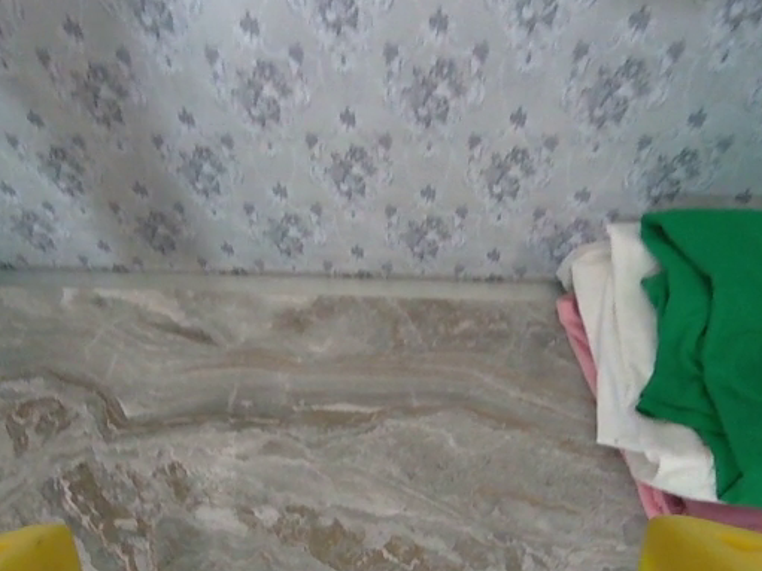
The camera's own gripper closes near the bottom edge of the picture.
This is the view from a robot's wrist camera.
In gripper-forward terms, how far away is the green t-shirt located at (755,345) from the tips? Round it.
The green t-shirt located at (755,345): 9 inches.
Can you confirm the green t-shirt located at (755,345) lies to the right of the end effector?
Yep.
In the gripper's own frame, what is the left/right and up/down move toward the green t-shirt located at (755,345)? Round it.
It's 9 inches to the right and 3 inches down in the gripper's frame.
